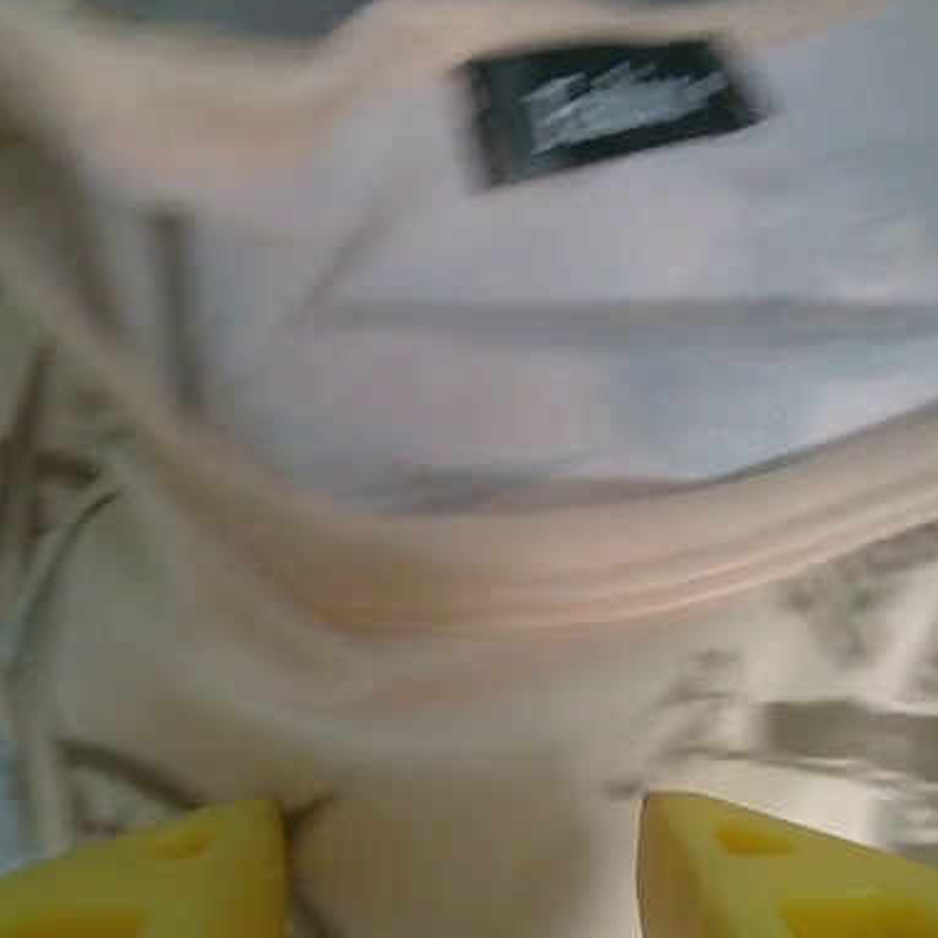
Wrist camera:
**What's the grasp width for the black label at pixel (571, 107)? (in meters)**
Approximately 0.015m.

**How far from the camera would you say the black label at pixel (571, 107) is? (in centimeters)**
Approximately 12.5cm.

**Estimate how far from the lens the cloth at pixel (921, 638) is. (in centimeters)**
The depth is 12.8cm.

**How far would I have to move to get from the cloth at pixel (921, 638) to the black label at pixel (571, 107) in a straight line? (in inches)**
I'd say 3.3in.

